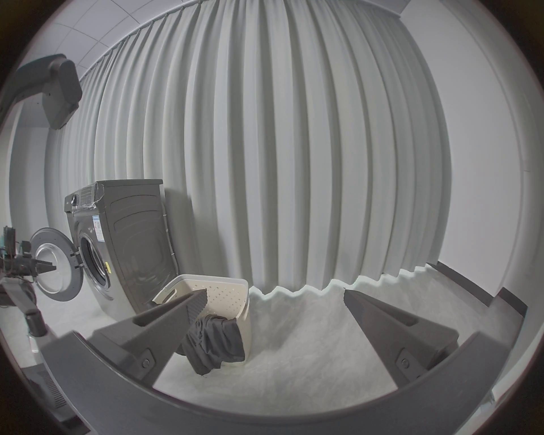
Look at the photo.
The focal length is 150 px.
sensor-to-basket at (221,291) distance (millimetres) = 651
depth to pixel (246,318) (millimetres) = 501
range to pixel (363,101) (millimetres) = 670
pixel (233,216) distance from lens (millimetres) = 874
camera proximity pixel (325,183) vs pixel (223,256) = pixel (325,183)
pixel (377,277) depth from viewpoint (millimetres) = 959
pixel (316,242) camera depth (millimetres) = 930
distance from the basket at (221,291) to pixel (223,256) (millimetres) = 380
